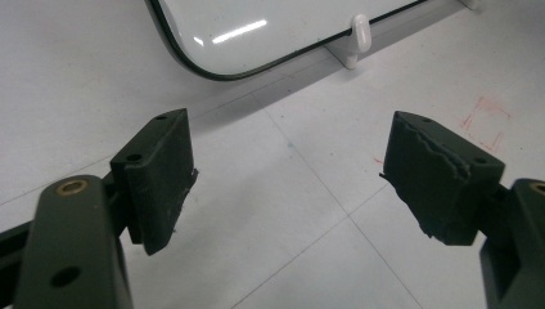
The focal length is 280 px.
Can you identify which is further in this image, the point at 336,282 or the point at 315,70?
the point at 315,70

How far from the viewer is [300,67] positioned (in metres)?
0.192

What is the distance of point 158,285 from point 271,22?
135 millimetres

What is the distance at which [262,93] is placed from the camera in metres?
0.176

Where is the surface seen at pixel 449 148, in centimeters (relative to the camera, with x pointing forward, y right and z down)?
(7.8, 4.9, -0.2)

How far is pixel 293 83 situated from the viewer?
18.4cm

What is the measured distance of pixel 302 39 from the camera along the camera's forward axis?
0.516ft

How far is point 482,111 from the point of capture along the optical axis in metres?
0.204

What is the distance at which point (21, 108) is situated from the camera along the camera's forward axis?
0.475ft

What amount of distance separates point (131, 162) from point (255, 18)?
0.101 meters

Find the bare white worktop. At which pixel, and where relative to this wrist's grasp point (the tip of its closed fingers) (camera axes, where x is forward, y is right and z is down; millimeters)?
(309, 213), offset (38, 14, 35)

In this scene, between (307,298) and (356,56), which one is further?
(356,56)

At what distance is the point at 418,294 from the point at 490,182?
0.295ft

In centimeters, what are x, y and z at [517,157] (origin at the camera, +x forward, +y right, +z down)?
(18.9, 16.7, 0.2)

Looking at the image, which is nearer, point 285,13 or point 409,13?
point 285,13

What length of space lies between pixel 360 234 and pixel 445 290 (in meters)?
0.049

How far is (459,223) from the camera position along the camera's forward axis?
3.01 inches

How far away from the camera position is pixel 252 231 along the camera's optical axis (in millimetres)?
136
